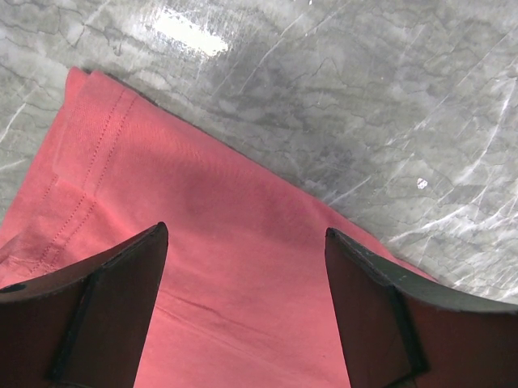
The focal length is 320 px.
lateral correction for the cloth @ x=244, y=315 (mm) = 4 to the left
